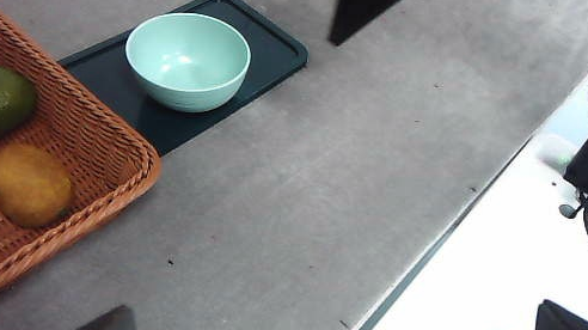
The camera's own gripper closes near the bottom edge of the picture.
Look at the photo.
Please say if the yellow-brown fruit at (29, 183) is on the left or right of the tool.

left

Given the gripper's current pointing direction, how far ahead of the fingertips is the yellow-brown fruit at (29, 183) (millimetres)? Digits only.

293

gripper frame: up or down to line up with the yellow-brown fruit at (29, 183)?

down

